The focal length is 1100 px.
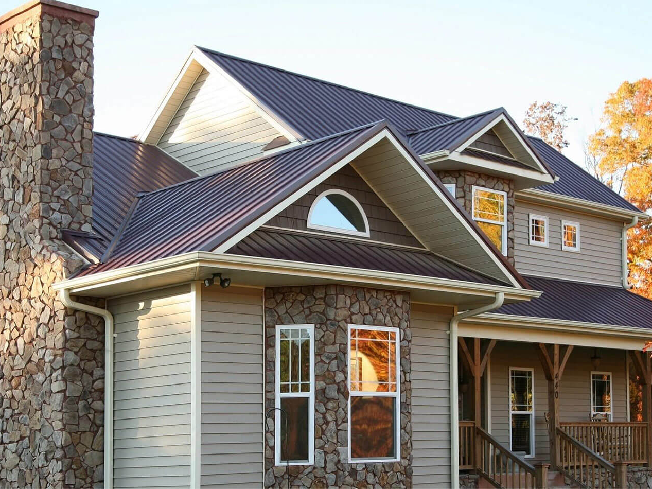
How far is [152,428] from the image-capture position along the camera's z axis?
42.8ft

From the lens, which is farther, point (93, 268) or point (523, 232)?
point (523, 232)

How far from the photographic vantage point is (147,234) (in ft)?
44.8

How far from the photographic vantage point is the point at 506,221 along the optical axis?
19857mm

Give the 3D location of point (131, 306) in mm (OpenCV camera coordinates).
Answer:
(-2399, 760, 13538)

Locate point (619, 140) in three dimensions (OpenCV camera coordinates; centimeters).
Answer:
(908, -321, 3416)

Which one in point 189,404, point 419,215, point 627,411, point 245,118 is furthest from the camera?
point 627,411

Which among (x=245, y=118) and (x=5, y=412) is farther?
(x=245, y=118)

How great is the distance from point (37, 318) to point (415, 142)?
8.16 metres

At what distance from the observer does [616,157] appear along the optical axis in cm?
3416

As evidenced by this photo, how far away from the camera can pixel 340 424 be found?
13.0m

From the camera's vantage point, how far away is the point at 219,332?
505 inches

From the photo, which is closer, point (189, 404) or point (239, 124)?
point (189, 404)

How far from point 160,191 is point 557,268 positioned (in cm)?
987

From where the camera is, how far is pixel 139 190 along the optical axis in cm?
1669

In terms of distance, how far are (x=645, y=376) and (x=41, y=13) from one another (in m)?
13.2

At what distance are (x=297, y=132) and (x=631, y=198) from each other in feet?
59.5

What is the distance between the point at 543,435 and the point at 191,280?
10683 mm

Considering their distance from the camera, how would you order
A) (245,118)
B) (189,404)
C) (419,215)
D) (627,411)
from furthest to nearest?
(627,411) → (245,118) → (419,215) → (189,404)

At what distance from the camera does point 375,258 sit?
14.1 metres

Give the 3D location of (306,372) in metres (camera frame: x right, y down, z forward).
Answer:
(-0.23, 1.53, 13.17)

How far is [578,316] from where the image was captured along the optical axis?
19.7 metres

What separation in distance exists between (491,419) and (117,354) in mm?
8699
